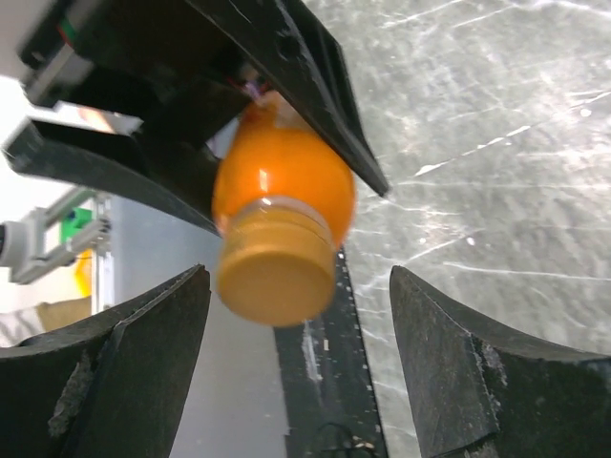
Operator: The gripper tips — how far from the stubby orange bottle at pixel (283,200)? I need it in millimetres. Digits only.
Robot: 32
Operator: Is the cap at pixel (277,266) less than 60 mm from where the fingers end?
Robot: Yep.
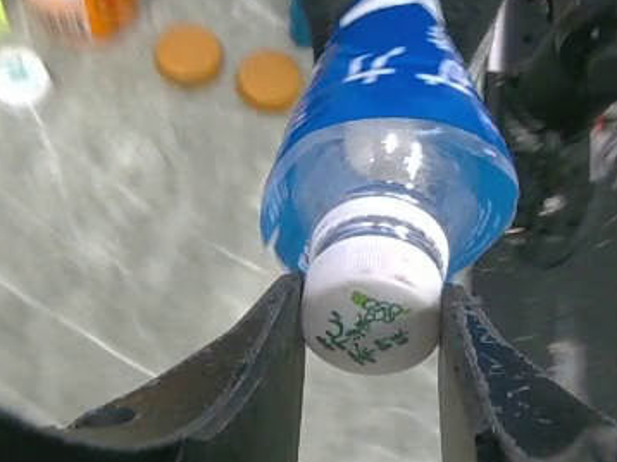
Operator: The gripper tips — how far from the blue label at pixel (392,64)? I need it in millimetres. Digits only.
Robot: 53
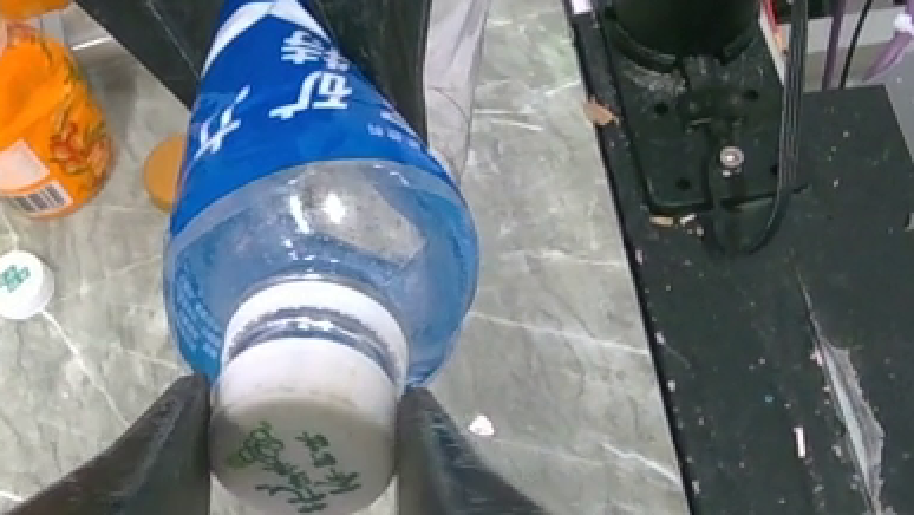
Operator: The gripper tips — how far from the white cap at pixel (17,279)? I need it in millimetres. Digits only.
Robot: 312
